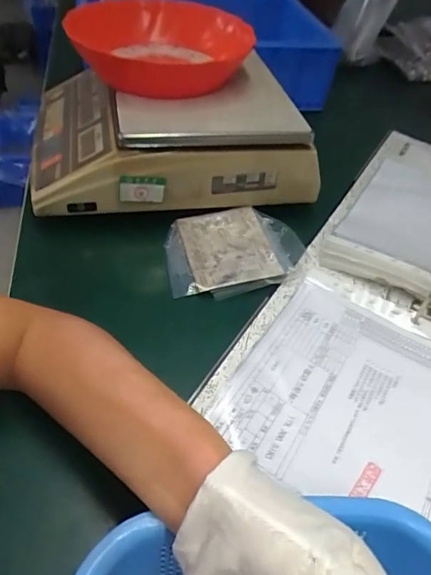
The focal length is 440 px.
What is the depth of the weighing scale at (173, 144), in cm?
53.9
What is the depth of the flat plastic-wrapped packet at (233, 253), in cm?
47.5
